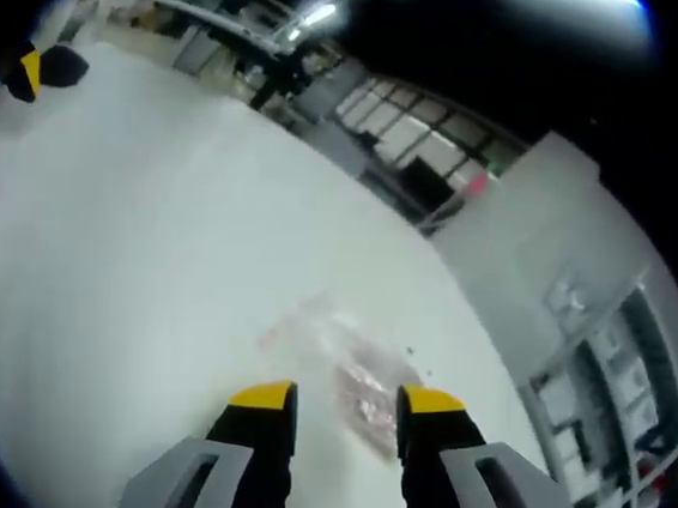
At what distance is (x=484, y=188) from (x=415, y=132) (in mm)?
2174

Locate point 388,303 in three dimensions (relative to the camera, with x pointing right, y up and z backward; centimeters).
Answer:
(5.7, -5.6, -28.1)

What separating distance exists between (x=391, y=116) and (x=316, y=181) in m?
4.695

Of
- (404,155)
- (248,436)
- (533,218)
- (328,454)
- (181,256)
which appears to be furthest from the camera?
(404,155)

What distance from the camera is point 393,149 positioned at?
13.301 ft

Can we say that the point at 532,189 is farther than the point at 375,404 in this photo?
Yes

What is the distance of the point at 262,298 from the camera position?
151 millimetres

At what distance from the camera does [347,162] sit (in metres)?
2.070

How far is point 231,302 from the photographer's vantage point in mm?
131

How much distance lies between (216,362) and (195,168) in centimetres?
16.5

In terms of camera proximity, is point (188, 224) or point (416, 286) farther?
point (416, 286)

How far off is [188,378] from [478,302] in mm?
2430

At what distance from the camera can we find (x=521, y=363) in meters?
1.625

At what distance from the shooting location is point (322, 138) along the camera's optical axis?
2325 millimetres

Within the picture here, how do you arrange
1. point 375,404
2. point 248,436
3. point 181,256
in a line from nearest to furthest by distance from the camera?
point 248,436, point 181,256, point 375,404

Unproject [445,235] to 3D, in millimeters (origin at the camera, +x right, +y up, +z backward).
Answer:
(1069, 197, -2404)

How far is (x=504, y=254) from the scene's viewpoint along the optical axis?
1.996m

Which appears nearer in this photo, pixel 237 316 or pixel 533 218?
pixel 237 316

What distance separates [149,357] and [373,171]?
2.076 meters

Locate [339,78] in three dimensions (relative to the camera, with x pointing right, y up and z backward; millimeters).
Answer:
(7, 3611, -4290)

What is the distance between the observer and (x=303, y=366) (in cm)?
13.7

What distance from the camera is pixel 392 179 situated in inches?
82.92

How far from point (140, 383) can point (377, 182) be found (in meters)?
2.156
